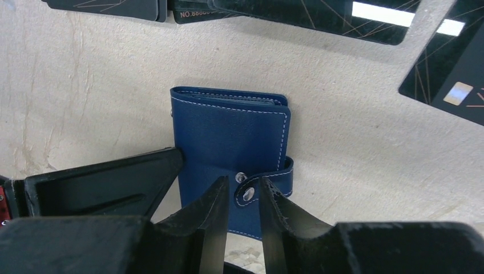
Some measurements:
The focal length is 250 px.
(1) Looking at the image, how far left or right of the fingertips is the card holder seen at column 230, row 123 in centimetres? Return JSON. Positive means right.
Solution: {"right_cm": -0.7}
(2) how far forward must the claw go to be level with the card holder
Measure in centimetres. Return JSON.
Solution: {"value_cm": 2.6}
